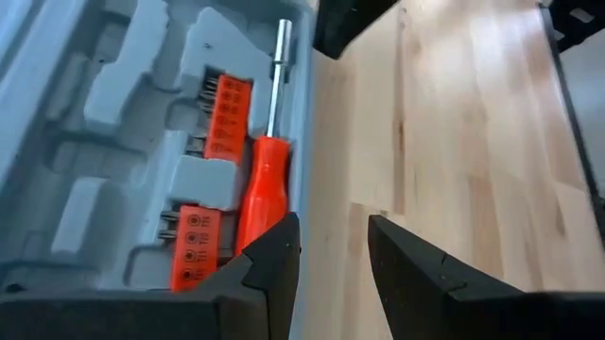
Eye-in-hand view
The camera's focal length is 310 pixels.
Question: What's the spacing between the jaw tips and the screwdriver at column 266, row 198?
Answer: I estimate 4.5 centimetres.

